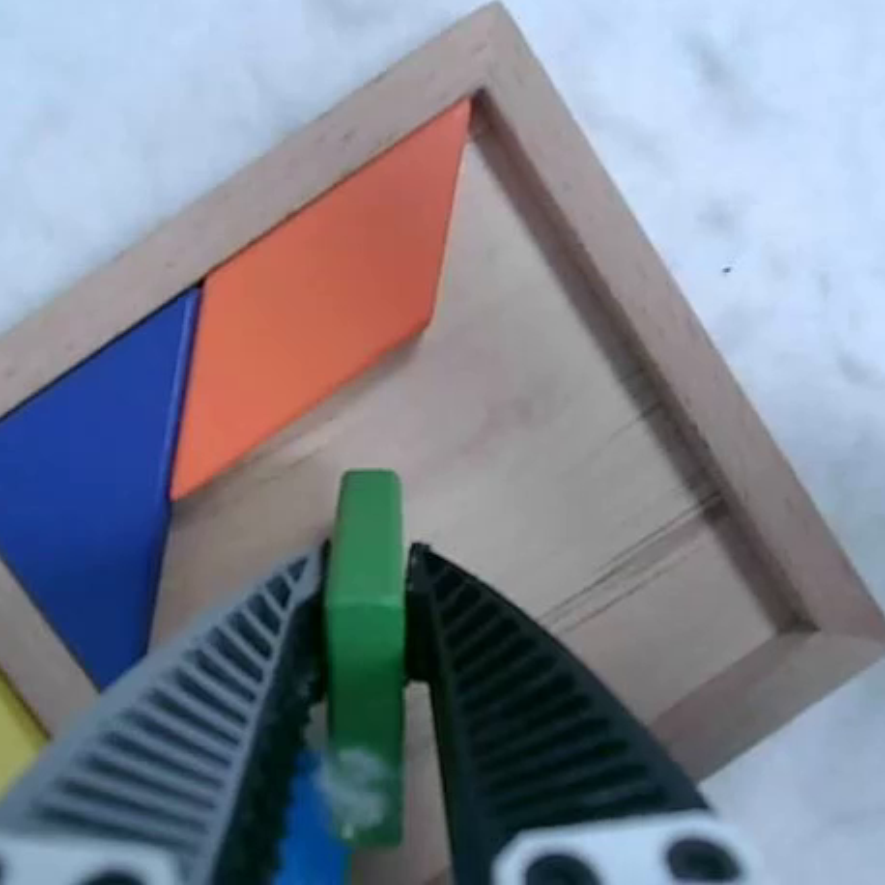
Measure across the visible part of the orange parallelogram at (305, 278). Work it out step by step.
Real size ≈ 2.6 cm
Opposite edges: (272, 231), (368, 367)
Size in the image = √((368 − 272)² + (367 − 231)²) = 166 px
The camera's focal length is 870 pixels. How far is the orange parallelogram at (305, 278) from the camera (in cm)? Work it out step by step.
Distance from the camera = focal length × real size ÷ size in the image = 870 × 2.6 ÷ 166 = 13.6 cm
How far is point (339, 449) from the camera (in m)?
0.146
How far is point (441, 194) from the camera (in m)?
0.137
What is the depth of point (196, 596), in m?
0.146
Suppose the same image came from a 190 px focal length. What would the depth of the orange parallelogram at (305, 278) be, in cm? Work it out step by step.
Distance from the camera = focal length × real size ÷ size in the image = 190 × 2.6 ÷ 166 = 3.0 cm
